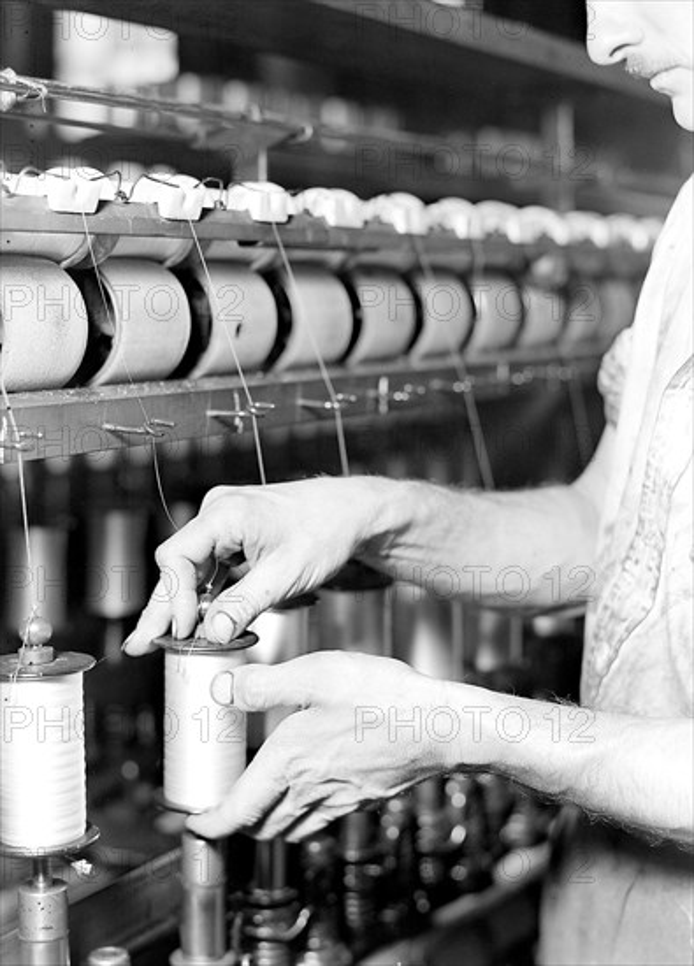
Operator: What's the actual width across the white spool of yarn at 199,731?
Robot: I'd put it at 0.05m.
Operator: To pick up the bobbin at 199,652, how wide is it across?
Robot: Around 0.06m across.
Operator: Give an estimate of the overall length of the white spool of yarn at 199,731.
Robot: Roughly 0.10m at its longest.
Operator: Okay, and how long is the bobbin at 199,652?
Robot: 0.10m.
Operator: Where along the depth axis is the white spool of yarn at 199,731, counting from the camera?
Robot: Estimated at 1.35m.
